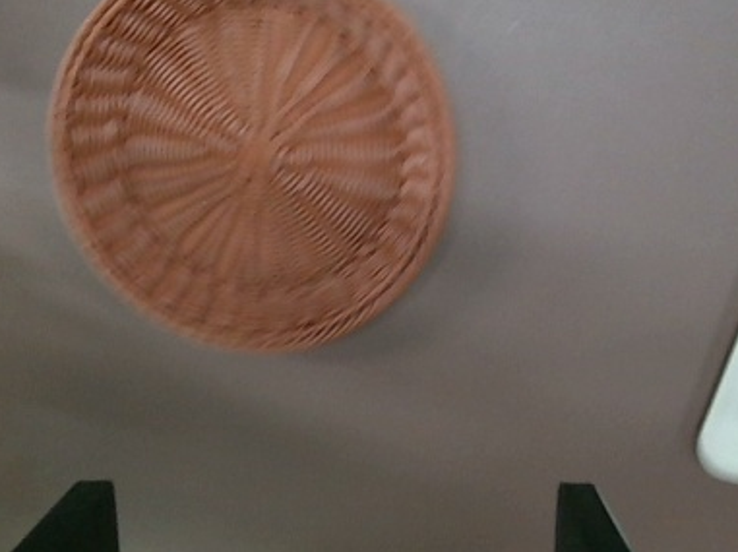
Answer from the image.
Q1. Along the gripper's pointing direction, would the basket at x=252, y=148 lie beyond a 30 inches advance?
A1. No

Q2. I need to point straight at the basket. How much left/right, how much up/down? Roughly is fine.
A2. Left 4 inches, up 3 inches

